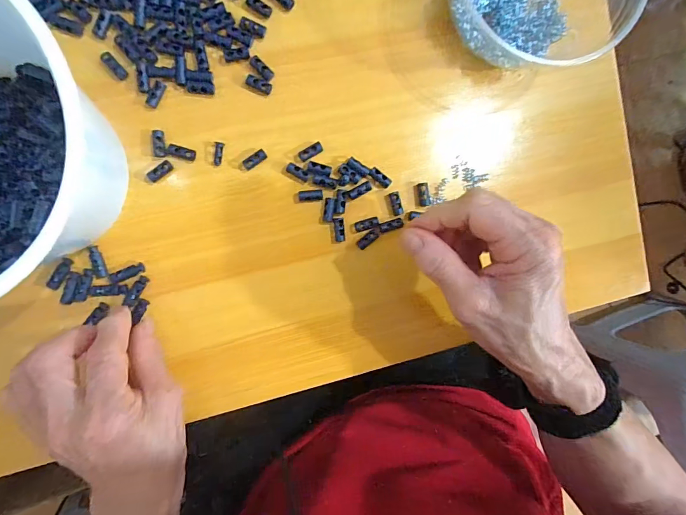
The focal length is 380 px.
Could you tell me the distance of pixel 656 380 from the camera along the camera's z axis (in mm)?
717

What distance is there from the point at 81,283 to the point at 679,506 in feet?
1.429

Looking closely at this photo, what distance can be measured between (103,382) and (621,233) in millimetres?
424

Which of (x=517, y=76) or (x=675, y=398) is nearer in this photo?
(x=517, y=76)

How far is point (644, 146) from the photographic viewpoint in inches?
41.34

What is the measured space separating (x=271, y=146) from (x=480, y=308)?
0.614 ft

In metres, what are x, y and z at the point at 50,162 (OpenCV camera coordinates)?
(-0.194, -0.063, 0.252)

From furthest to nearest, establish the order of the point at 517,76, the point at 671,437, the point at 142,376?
the point at 671,437, the point at 517,76, the point at 142,376

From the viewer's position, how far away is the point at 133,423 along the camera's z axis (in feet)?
0.707

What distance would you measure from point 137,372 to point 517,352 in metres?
0.236

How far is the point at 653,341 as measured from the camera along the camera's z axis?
762 mm

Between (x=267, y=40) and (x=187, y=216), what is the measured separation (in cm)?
14.1

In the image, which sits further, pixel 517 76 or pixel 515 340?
pixel 517 76

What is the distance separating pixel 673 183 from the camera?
3.205ft

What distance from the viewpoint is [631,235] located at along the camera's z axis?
0.345 meters

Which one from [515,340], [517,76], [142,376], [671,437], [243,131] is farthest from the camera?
[671,437]

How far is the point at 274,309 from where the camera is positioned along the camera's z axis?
0.299 meters

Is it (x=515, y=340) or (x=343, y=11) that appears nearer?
(x=515, y=340)

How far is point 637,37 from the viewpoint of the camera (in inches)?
40.41

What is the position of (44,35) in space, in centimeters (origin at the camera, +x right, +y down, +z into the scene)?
(-12.5, -9.3, 16.1)

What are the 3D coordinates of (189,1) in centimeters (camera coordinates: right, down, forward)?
(-10.7, -17.8, 26.9)

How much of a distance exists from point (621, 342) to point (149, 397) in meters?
0.881

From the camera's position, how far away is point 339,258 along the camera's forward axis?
0.984 feet
